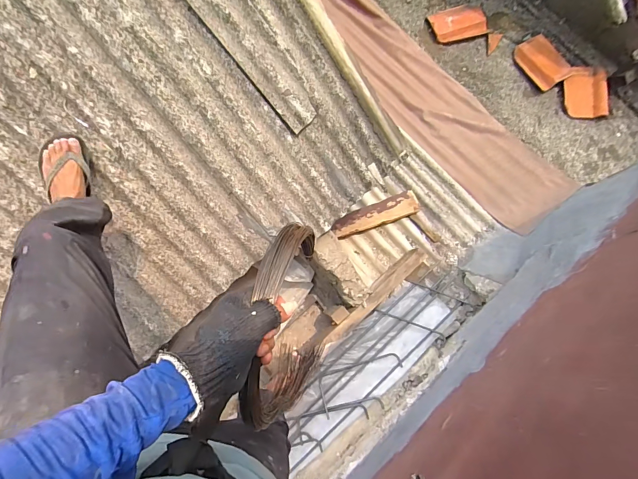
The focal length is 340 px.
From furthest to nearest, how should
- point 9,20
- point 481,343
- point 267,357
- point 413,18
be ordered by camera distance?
1. point 413,18
2. point 481,343
3. point 9,20
4. point 267,357

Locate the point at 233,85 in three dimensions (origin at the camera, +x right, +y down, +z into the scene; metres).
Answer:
(-0.249, -0.447, 0.982)

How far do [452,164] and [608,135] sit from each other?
0.788 meters

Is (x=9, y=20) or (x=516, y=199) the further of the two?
(x=516, y=199)

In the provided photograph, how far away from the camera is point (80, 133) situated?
884 millimetres

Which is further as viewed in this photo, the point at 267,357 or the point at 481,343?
the point at 481,343

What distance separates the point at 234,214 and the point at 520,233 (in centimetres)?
119.1

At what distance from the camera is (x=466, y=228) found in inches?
59.56

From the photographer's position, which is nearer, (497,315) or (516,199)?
(497,315)

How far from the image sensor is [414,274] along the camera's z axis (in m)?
1.390

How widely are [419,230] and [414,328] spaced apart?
16.99 inches

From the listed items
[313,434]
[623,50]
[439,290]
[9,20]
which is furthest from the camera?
[623,50]

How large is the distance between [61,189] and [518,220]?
1.626 m

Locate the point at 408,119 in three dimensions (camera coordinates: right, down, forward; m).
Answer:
(0.450, -0.602, 1.694)

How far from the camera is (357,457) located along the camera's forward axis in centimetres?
107.4

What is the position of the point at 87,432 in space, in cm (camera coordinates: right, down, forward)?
(-18.5, 15.4, 26.9)

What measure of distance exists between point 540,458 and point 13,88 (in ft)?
4.331

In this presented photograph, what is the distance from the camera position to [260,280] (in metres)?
0.397

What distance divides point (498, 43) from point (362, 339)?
168.3 centimetres

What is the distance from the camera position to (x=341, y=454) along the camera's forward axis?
123.3 centimetres

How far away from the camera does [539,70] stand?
171.0 centimetres

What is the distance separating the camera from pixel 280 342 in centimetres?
155.1

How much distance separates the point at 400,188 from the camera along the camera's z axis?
5.250ft
